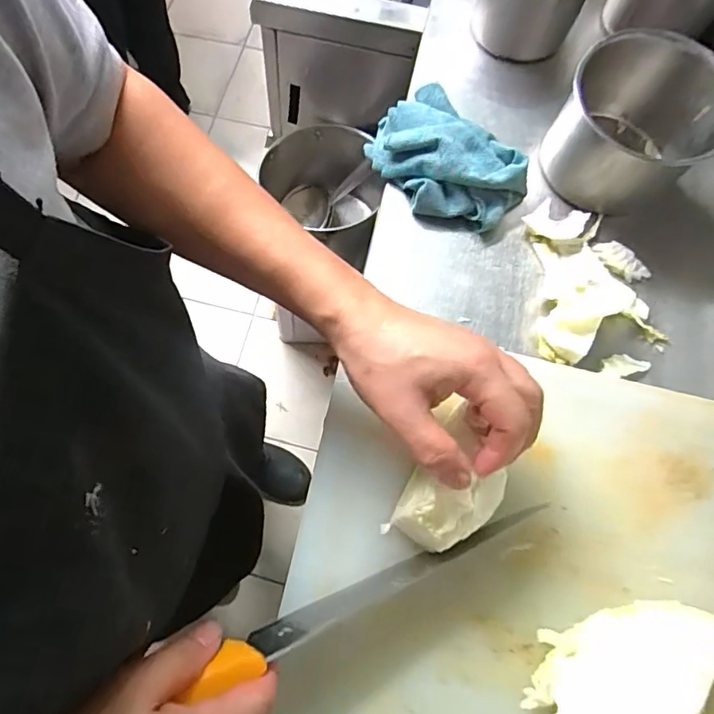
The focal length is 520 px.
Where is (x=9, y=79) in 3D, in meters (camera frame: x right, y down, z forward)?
(-0.135, -0.108, 0.187)

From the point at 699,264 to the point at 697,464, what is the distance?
0.669 ft

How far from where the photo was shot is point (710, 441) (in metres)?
0.437

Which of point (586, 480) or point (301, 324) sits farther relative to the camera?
point (301, 324)

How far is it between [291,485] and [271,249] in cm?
96.0

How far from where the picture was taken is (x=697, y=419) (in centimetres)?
44.2

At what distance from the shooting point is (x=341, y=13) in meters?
0.766

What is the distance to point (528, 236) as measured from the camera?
20.28 inches

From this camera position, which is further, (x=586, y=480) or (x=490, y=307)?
(x=490, y=307)

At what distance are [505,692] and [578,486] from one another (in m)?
0.151

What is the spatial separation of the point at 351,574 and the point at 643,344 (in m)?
0.327

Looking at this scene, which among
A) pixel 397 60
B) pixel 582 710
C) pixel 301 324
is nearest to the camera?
pixel 582 710

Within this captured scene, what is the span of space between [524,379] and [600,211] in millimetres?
275

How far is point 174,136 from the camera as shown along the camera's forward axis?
0.316 metres

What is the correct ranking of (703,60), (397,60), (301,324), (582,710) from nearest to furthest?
(582,710) → (703,60) → (397,60) → (301,324)

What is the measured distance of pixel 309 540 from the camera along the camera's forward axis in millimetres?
398

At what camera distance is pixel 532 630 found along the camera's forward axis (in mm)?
387

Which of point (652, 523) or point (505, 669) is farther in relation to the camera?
point (652, 523)

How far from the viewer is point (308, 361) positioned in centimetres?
137.0

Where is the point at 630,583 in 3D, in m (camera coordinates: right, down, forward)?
(0.193, 0.160, 0.403)

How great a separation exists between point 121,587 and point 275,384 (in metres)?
1.135

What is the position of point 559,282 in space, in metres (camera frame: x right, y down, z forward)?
(0.184, -0.070, 0.501)

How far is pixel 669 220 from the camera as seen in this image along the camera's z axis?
541mm
